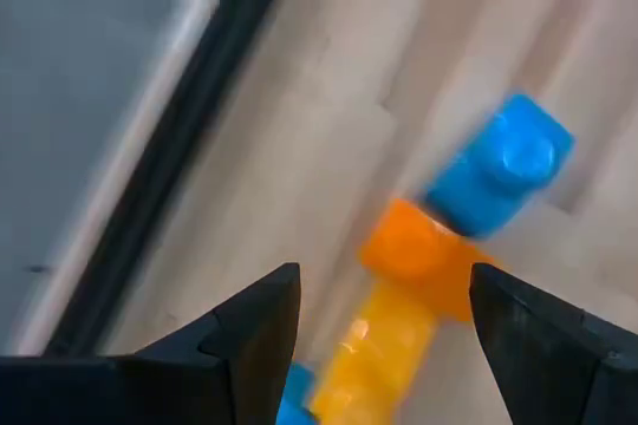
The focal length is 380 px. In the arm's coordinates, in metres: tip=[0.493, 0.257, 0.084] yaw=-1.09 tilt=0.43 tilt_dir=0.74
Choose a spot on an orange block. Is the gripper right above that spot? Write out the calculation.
Orange block: pixel (416, 254)
Spot straight below the gripper: (393, 270)
Offset right in the picture ≈ 0.009 m
Offset up in the picture ≈ 0.007 m
Picture right, in the arm's axes = (cos(yaw), sin(yaw)) = (cos(-1.09), sin(-1.09)) = (0.462, -0.887)
Picture up, in the arm's axes = (-sin(yaw), cos(yaw)) = (0.887, 0.462)
Move = offset right × picture right + offset up × picture up = 0.009 × (0.462, -0.887) + 0.007 × (0.887, 0.462) = (0.010, -0.005) m
New position = tip + move = (0.493, 0.257) + (0.010, -0.005) = (0.503, 0.252) m
Length of the move = √(0.010² + (-0.005)²) = 0.011 m
Lined up (within 0.02 m)? 0.011 < 0.02, so yes
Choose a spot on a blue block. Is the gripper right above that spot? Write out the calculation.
Blue block: pixel (506, 165)
Spot straight below the gripper: (393, 270)
Offset right in the picture ≈ 0.042 m
Offset up in the picture ≈ 0.040 m
Picture right, in the arm's axes = (cos(yaw), sin(yaw)) = (cos(-1.09), sin(-1.09)) = (0.462, -0.887)
Picture up, in the arm's axes = (-sin(yaw), cos(yaw)) = (0.887, 0.462)
Move = offset right × picture right + offset up × picture up = 0.042 × (0.462, -0.887) + 0.040 × (0.887, 0.462) = (0.055, -0.019) m
New position = tip + move = (0.493, 0.257) + (0.055, -0.019) = (0.548, 0.238) m
Length of the move = √(0.055² + (-0.019)²) = 0.058 m
Lined up (within 0.02 m)? 0.058 ≥ 0.02, so no
